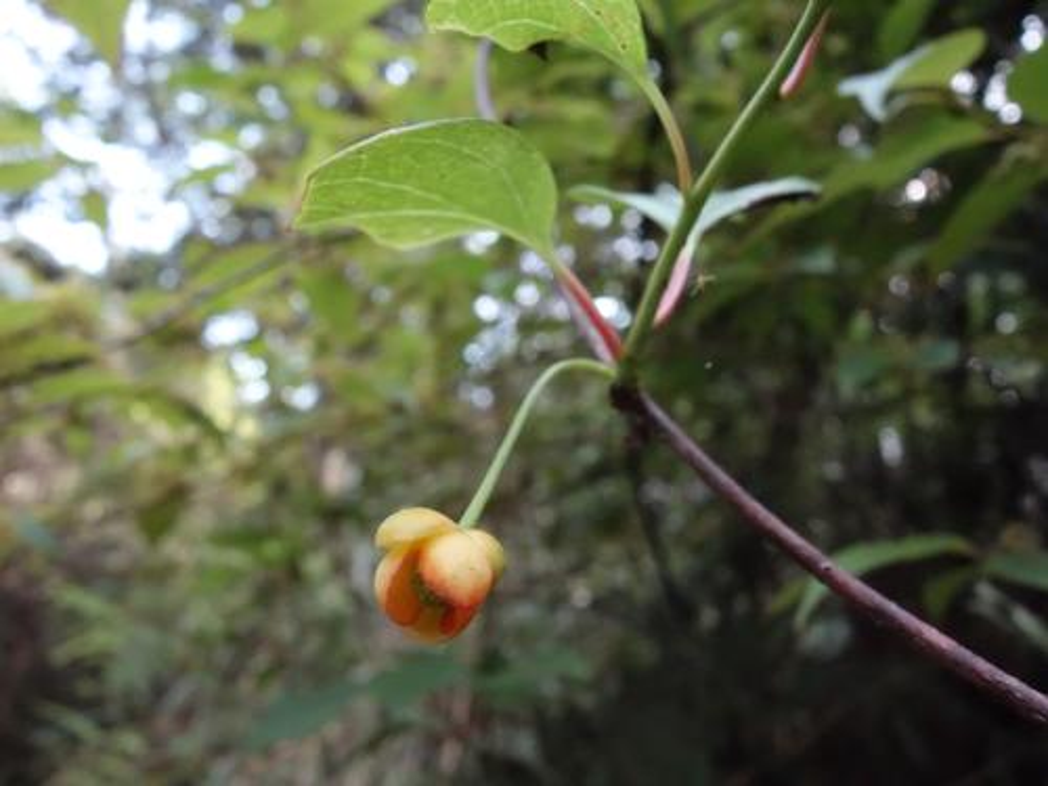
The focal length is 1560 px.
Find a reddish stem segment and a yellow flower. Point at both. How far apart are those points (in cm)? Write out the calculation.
Reddish stem segment: pixel (803, 59), depth ≈ 20.6 cm
Yellow flower: pixel (434, 573), depth ≈ 18.1 cm
Offset in the image plane ≈ 8.0 cm
Depth offset = 20.6 − 18.1 = 2.5 cm
Straight-line distance = √(offset in the image plane² + depth offset²) = √(8.0² + 2.5²) = 8.4 cm
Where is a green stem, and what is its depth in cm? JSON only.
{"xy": [518, 428], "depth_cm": 19.7}
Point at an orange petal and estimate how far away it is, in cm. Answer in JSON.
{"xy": [411, 527], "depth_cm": 18.8}
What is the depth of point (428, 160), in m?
0.19
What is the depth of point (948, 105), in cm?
29.2
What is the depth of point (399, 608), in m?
0.19
